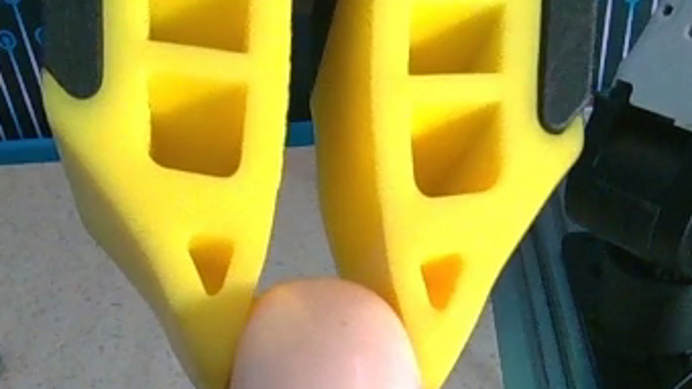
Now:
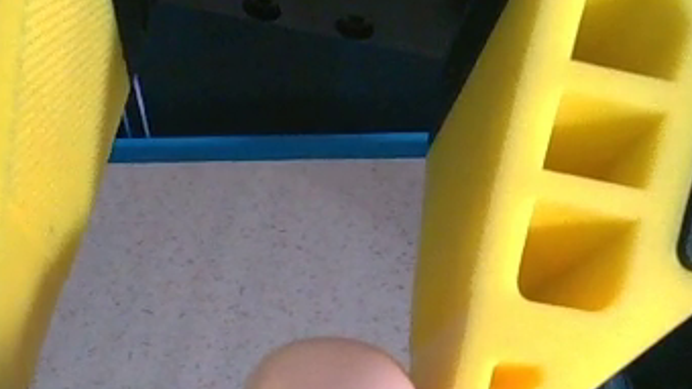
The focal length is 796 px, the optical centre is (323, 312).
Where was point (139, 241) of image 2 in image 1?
hidden
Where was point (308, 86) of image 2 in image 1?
hidden
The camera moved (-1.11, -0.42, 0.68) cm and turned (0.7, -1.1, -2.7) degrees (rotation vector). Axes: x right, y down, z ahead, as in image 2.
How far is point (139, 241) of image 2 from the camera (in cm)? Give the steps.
Same point in image 1: hidden, so can't triangulate
Depth by eye ≈ 60.3 cm
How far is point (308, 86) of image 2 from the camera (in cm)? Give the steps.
Same point in image 1: hidden, so can't triangulate
Depth by eye ≈ 69.9 cm
